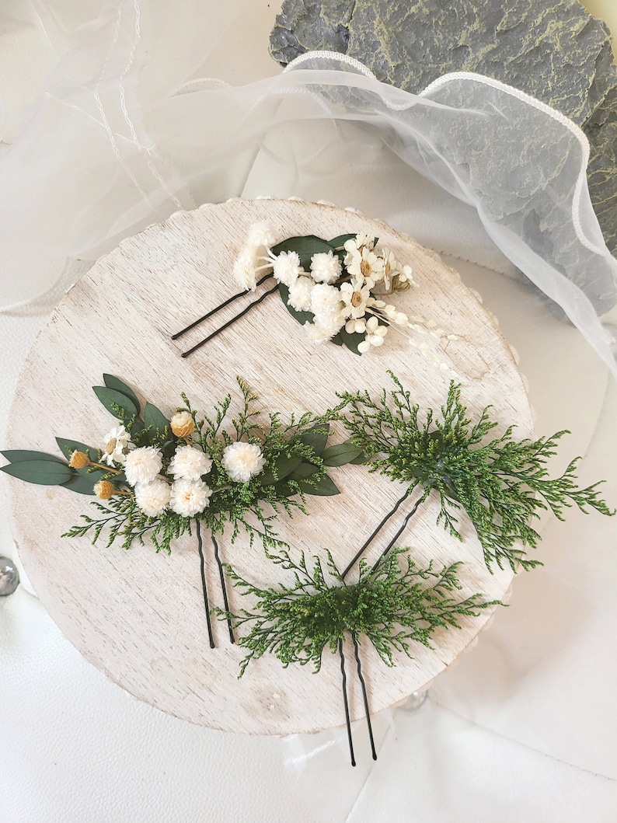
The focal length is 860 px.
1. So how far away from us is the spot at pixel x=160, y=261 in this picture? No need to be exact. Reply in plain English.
Maybe 349 mm.
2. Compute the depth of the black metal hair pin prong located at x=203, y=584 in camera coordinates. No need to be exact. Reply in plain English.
345 mm from the camera.
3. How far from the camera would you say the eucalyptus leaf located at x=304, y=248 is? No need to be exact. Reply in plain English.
Roughly 343 mm.
